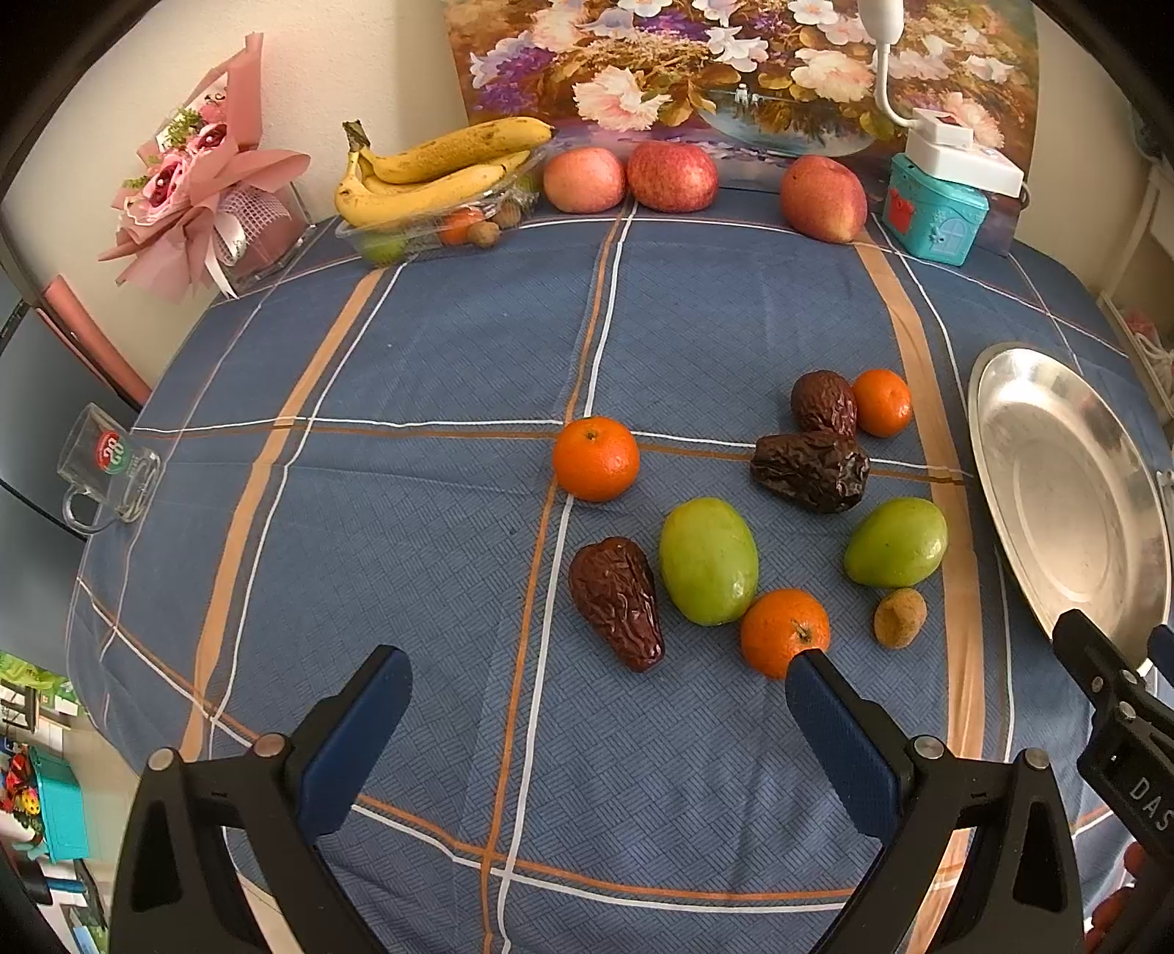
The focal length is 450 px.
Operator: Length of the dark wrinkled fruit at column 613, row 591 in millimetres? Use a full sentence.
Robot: A ruler laid along the dark wrinkled fruit at column 613, row 591 would read about 51 mm.
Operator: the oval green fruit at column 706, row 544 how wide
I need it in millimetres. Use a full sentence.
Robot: The width of the oval green fruit at column 706, row 544 is 37 mm.
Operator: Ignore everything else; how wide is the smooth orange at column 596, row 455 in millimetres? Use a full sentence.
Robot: For the smooth orange at column 596, row 455, the width is 38 mm.
